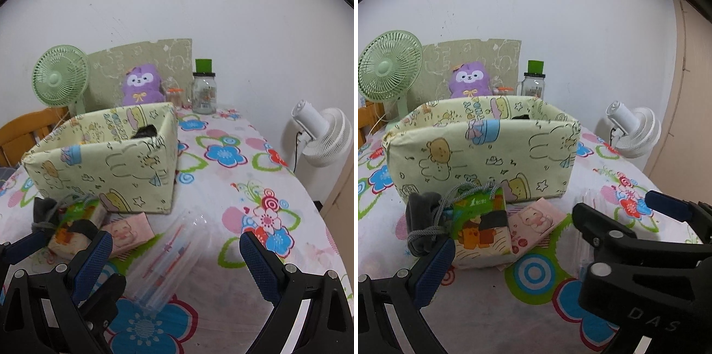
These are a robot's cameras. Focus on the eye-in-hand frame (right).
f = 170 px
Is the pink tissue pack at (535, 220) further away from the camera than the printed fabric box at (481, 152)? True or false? true
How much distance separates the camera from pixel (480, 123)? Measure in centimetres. Roughly 12.8 cm from the viewpoint.
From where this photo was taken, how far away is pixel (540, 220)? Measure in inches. About 6.6 in.
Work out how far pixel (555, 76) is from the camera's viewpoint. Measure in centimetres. Roughly 63.0 cm.
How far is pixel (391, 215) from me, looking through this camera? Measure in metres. About 0.149 m.
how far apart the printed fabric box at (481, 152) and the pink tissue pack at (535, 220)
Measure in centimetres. Straight line: 8.6 cm.
